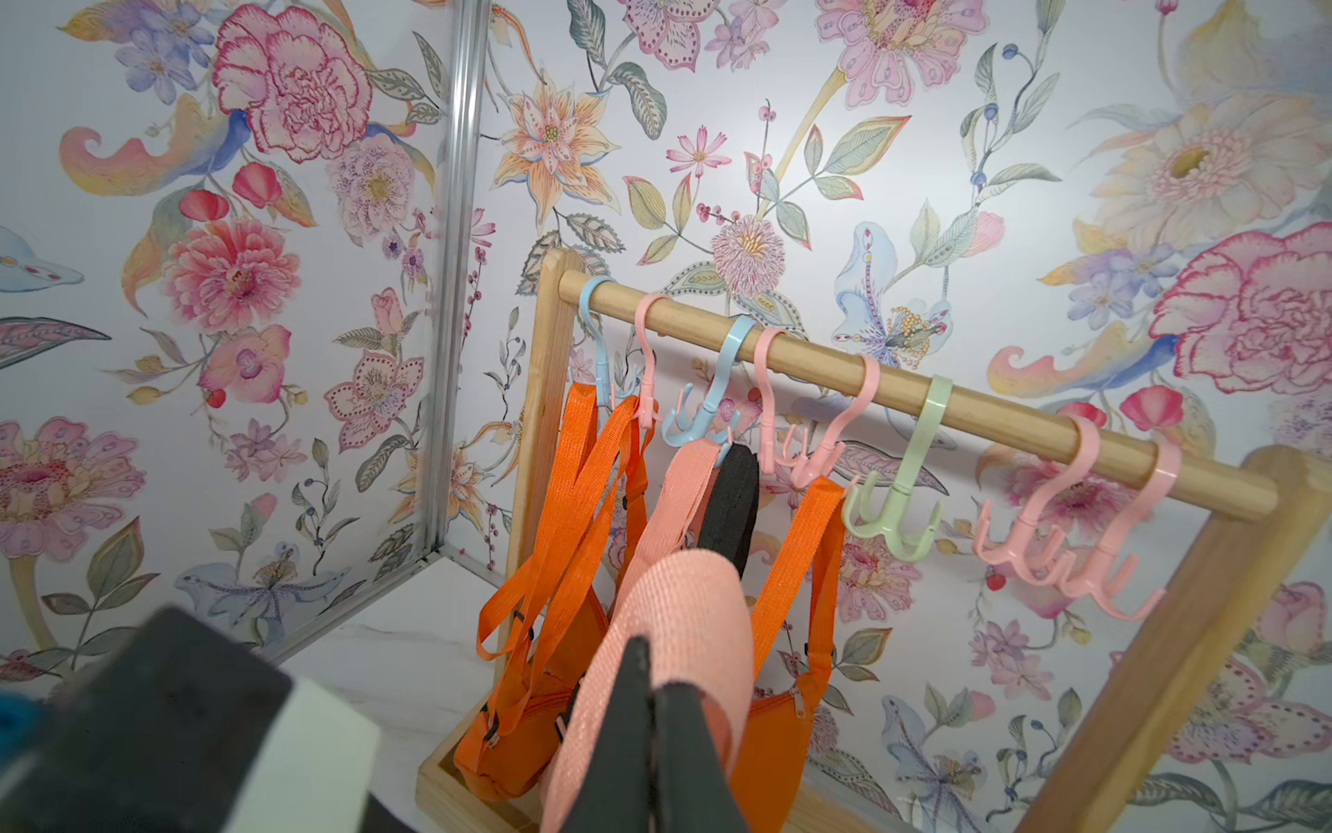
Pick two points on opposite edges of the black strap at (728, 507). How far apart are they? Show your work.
Real size ≈ 4.4 cm
Edge pixels: (707, 502), (756, 515)
Apparent size = √((756 − 707)² + (515 − 502)²) = 51 px
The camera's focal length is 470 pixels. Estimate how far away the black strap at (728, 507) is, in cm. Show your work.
Depth = focal length × real size ÷ apparent size = 470 × 4.4 ÷ 51 = 40.5 cm
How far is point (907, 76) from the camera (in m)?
0.504
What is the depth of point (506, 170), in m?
0.722
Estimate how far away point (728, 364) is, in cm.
38.3
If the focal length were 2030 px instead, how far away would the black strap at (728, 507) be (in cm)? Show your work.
Depth = focal length × real size ÷ apparent size = 2030 × 4.4 ÷ 51 = 175.1 cm
